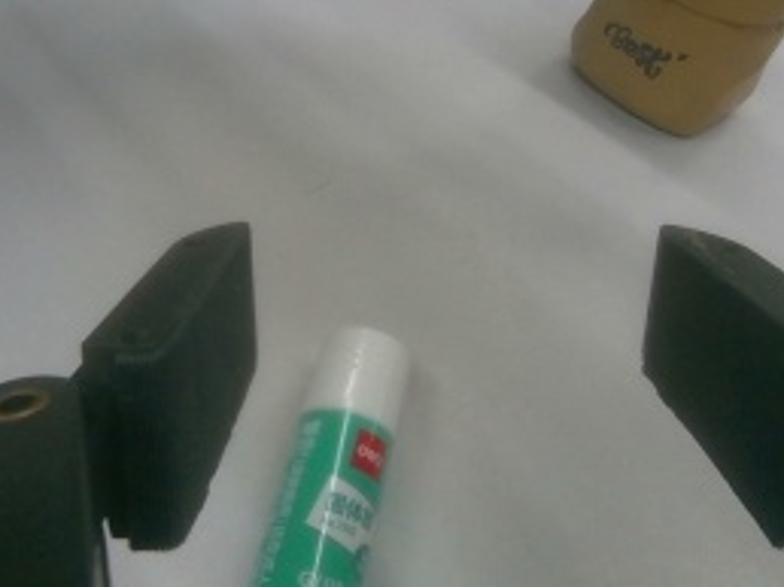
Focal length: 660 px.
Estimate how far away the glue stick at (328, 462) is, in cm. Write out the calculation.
True size ≈ 2.1 cm
Endpoints: (296, 452), (380, 478)
Apparent size = √((380 - 296)² + (478 - 452)²) = 88 px
Distance from the camera = focal length × true size / apparent size = 660 × 2.1 / 88 = 15.8 cm
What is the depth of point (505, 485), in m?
0.18
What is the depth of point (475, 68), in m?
0.32
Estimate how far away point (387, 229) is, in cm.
24.1
